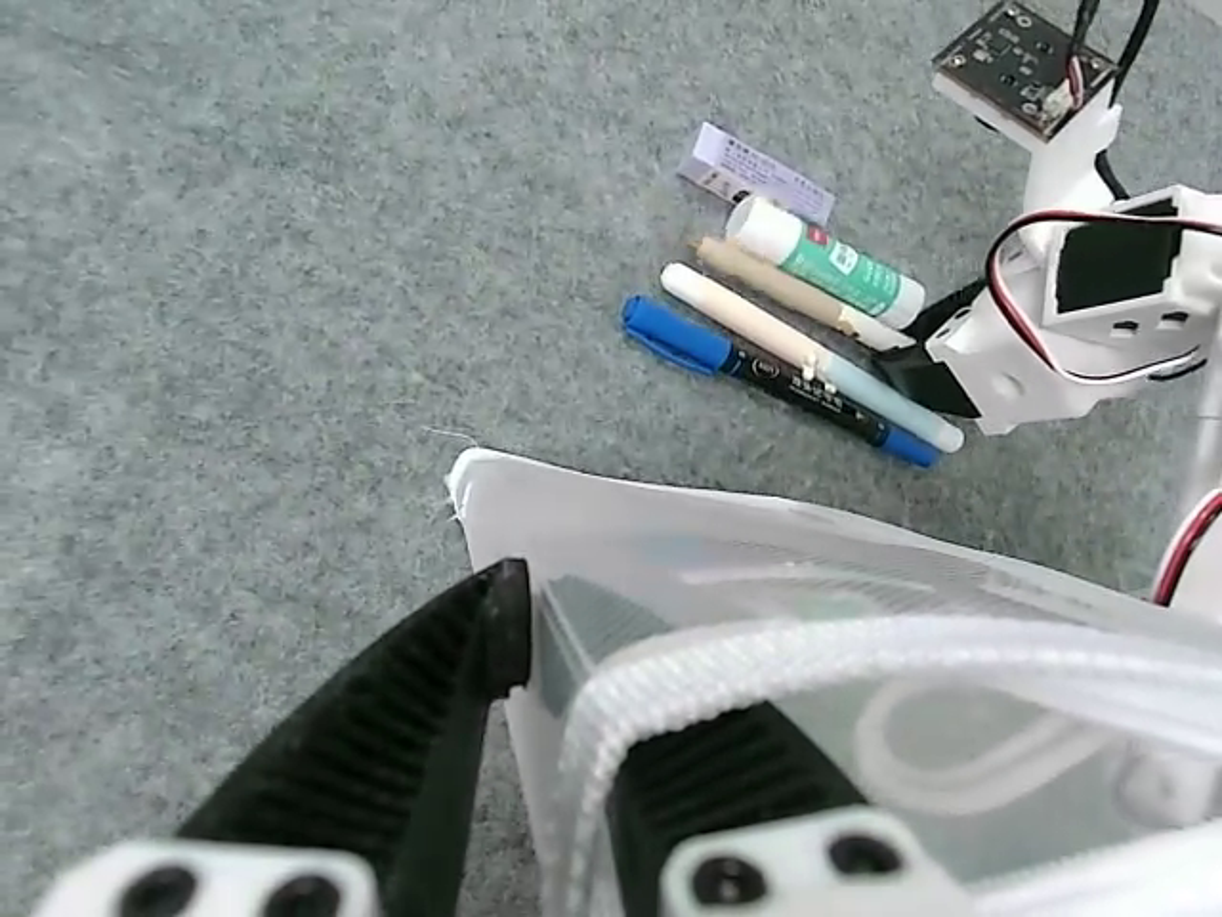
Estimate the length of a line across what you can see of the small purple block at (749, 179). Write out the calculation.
Actual size ≈ 5.7 cm
Edge pixels: (693, 149), (826, 220)
Apparent size = √((826 − 693)² + (220 − 149)²) = 151 px
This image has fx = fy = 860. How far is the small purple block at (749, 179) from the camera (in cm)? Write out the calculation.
Distance = focal length × actual size / apparent size = 860 × 5.7 / 151 = 32.5 cm
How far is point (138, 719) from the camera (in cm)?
23.6
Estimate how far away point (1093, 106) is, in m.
0.233
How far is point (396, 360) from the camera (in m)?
0.266
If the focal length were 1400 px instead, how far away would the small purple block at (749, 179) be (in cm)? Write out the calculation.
Distance = focal length × actual size / apparent size = 1400 × 5.7 / 151 = 52.8 cm
